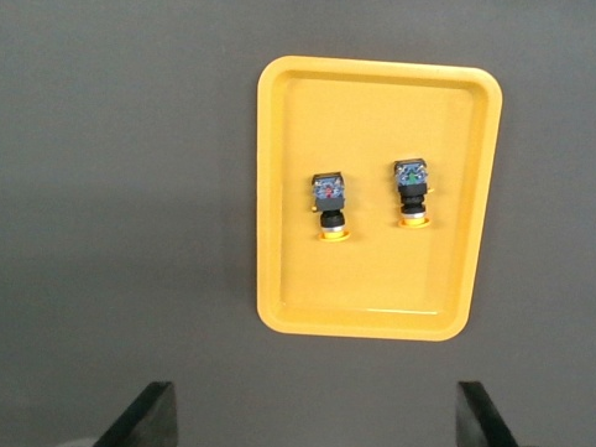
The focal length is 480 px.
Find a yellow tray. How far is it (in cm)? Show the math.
Pixel: (333, 115)
Edges: (365, 336), (382, 62)
Size in pixels = sqrt((382 - 365)**2 + (336 - 62)**2) = 275 px
True size ~ 33.0 cm
Distance = focal length * true size / size in pixels = 480 * 33.0 / 275 = 57.6 cm
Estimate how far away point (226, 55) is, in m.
0.531
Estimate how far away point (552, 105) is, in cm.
54.5
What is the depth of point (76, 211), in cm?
59.0
